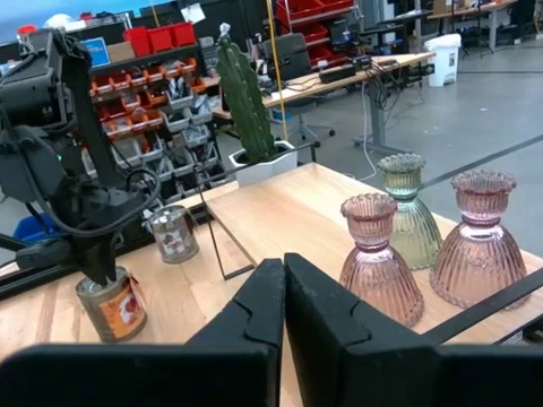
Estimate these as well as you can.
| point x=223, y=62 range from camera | 2.1 feet |
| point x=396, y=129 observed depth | 11.8 feet |
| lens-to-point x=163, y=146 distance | 7.5 feet |
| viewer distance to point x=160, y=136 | 7.5 feet |
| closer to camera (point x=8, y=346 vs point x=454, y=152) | point x=8, y=346 |
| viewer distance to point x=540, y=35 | 17.8 feet |
